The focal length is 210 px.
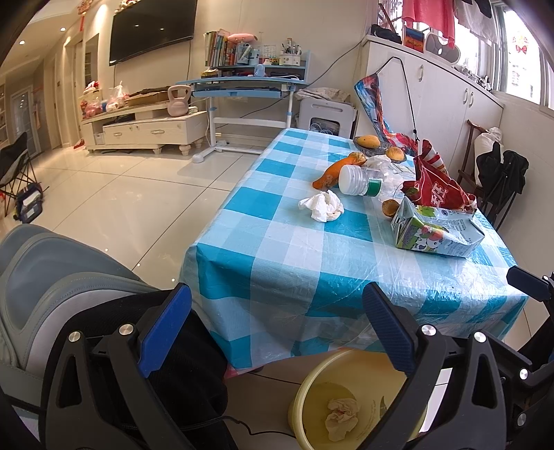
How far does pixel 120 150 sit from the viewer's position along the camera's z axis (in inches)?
63.77

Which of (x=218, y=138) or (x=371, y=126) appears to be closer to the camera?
(x=371, y=126)

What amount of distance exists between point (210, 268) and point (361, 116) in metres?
1.35

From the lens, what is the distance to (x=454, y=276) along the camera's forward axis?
169 millimetres

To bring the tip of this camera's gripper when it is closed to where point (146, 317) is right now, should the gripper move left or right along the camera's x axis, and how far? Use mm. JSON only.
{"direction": "left", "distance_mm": 54}

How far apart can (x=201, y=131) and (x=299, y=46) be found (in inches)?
39.05

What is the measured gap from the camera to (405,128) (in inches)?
43.10

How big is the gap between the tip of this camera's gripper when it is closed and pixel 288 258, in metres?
0.05

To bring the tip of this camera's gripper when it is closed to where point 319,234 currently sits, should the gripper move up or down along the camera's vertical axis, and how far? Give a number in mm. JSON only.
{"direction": "up", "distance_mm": 26}

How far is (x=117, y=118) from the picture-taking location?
1450 mm

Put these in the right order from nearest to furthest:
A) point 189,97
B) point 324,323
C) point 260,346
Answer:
point 324,323 → point 260,346 → point 189,97

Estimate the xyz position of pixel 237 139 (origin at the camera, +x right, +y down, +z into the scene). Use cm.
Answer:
(-31.2, -70.3, 163.9)

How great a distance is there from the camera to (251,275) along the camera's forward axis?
17.3cm

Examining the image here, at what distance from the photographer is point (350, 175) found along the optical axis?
24.6 cm

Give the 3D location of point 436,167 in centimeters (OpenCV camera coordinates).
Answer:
(21.2, -7.6, 21.7)

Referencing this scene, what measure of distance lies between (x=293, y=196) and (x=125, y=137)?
1.94 metres

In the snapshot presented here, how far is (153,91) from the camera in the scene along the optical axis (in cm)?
130.6

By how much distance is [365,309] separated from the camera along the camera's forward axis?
0.334 feet

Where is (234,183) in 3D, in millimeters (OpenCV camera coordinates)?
(-230, -236, 1175)

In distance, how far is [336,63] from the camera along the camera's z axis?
1.15 m

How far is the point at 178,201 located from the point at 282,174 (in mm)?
857

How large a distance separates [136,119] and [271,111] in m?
1.16

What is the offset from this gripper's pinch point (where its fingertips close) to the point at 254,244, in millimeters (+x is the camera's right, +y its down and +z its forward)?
(-18, -18, 58)

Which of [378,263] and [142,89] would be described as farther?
[142,89]

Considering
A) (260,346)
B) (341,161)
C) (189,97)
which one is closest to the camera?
(260,346)

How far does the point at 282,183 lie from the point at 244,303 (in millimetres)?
168

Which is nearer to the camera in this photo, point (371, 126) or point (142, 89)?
point (371, 126)
